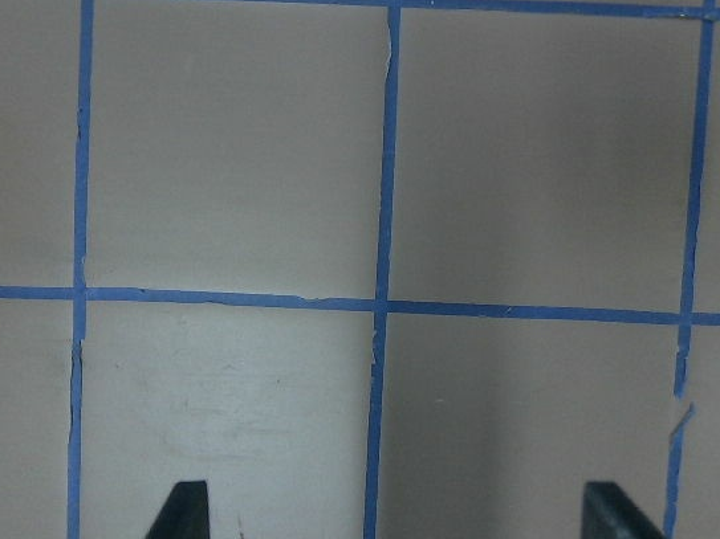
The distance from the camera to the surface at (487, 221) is 48.7 centimeters.
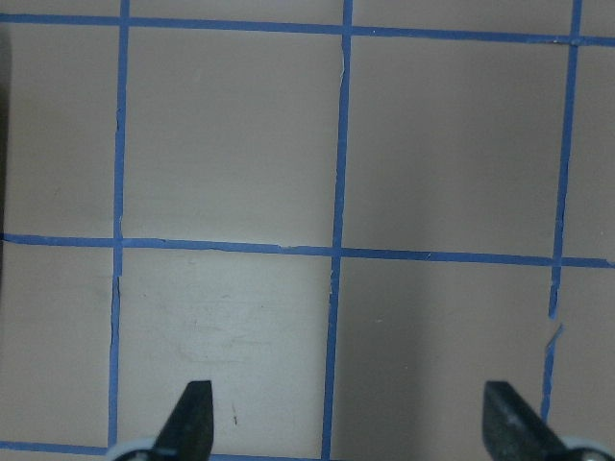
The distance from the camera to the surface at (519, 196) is 48.3 centimeters.
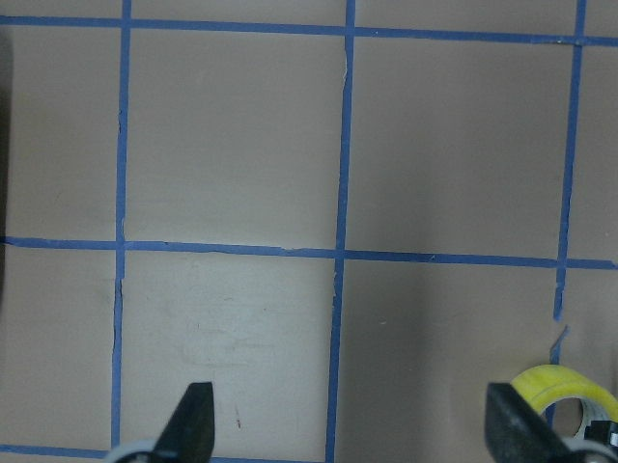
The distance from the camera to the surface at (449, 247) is 48.6 centimeters.
